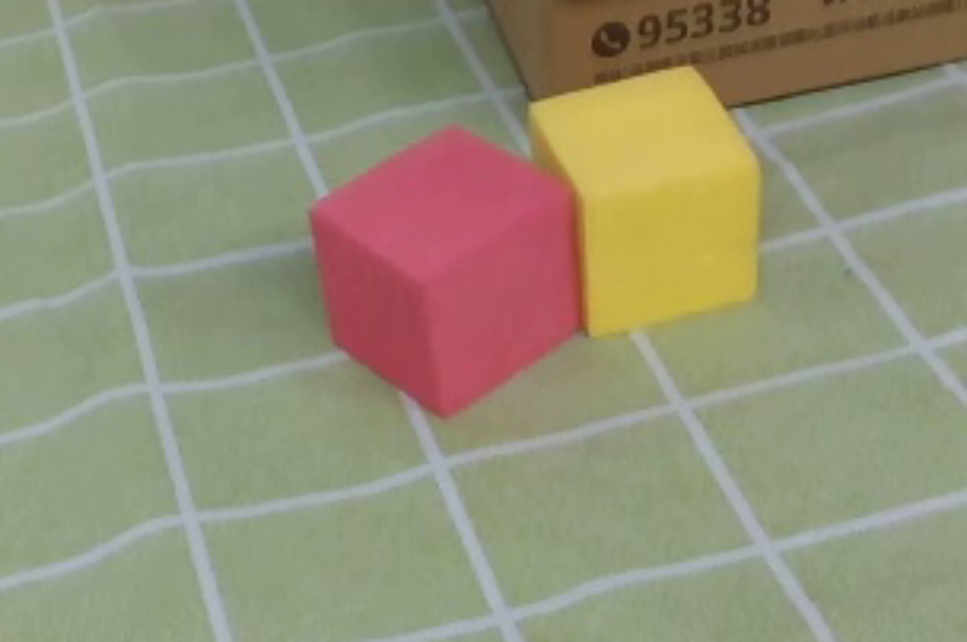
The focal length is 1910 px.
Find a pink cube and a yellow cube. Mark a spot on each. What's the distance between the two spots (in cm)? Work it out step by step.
Pink cube: pixel (450, 249), depth ≈ 37.6 cm
Yellow cube: pixel (653, 154), depth ≈ 39.1 cm
Offset across the image ≈ 4.7 cm
Depth offset = 39.1 − 37.6 = 1.5 cm
Distance = √(offset across the image² + depth offset²) = √(4.7² + 1.5²) = 4.9 cm
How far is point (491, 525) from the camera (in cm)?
37.0
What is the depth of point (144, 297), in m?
0.441
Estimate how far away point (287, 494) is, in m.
0.384
